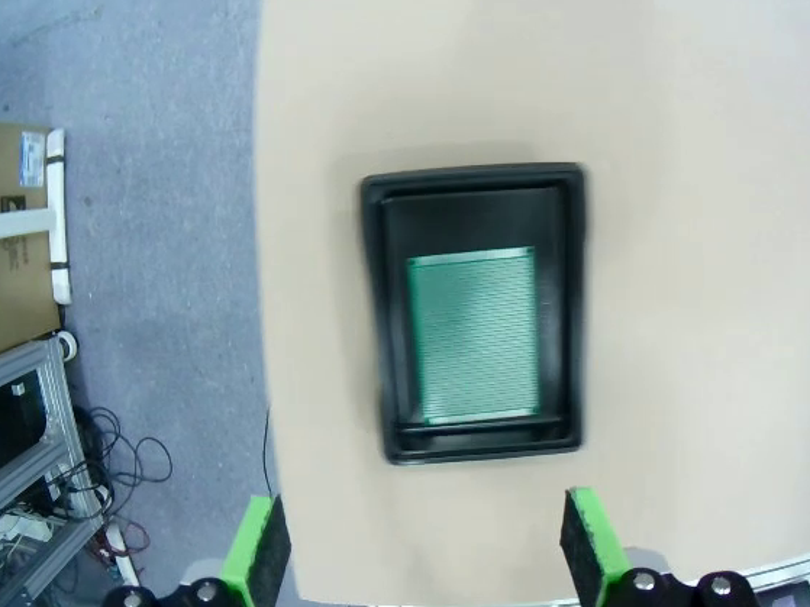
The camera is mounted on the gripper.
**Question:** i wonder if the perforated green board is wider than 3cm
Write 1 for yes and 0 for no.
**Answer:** 1

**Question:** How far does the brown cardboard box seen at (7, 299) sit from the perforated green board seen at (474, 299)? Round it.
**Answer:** around 130cm

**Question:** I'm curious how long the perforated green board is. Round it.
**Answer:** around 12cm

